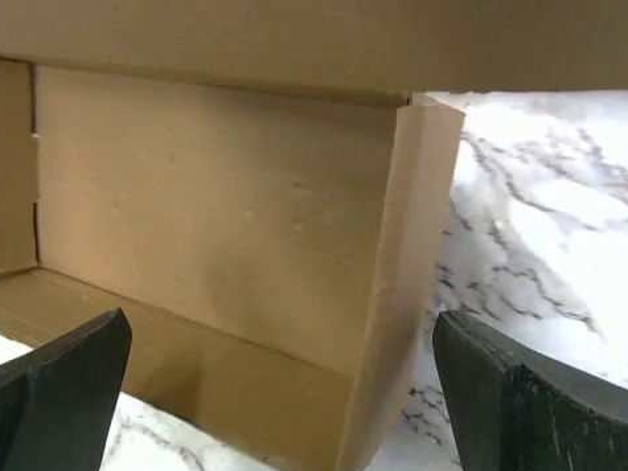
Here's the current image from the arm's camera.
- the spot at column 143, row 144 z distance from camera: 19.3 cm
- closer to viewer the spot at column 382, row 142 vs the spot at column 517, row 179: the spot at column 382, row 142
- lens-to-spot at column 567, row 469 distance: 7.8 cm
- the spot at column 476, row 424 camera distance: 11.8 cm
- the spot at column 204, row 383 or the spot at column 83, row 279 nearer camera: the spot at column 204, row 383
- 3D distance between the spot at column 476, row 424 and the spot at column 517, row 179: 9.8 cm
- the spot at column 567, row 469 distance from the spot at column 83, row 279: 19.6 cm
